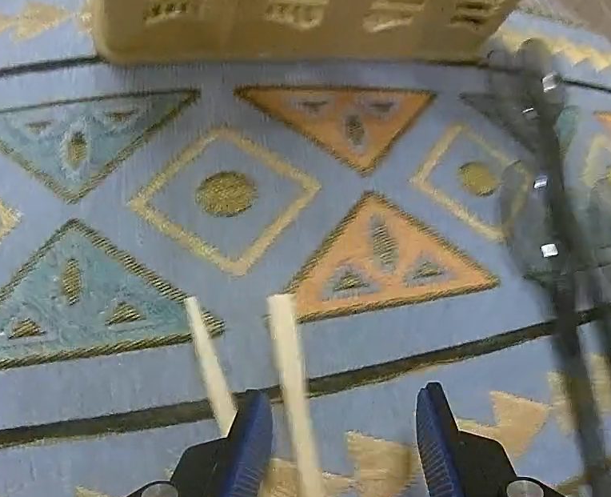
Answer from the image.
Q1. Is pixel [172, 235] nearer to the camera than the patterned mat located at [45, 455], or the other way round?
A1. Looking at the patterned mat located at [45, 455] and pixel [172, 235], the camera sits closer to the patterned mat located at [45, 455].

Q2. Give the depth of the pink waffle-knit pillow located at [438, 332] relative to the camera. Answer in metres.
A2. I can't see the pink waffle-knit pillow here.

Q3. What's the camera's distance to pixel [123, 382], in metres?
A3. Pixel [123, 382] is at a depth of 0.129 meters.

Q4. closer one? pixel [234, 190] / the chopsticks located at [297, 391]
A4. Comparing pixel [234, 190] with the chopsticks located at [297, 391], the nearer to the camera is the chopsticks located at [297, 391].

